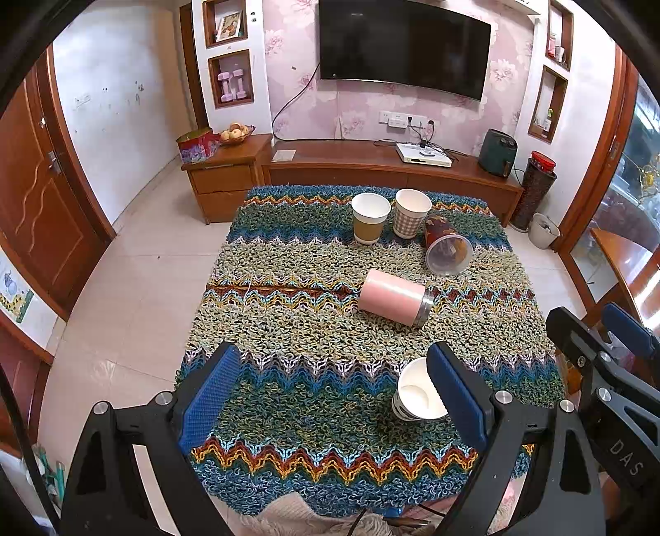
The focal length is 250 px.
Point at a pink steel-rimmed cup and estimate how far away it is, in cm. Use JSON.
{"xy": [392, 297], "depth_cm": 35.0}
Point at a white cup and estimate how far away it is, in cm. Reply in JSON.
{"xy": [414, 391], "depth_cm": 25.6}
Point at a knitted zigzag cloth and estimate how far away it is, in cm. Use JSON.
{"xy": [313, 396], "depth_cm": 31.6}
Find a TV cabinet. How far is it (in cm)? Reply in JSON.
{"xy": [387, 166], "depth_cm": 134.9}
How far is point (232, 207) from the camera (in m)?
1.474
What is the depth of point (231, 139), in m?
1.274
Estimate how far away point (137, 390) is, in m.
0.854
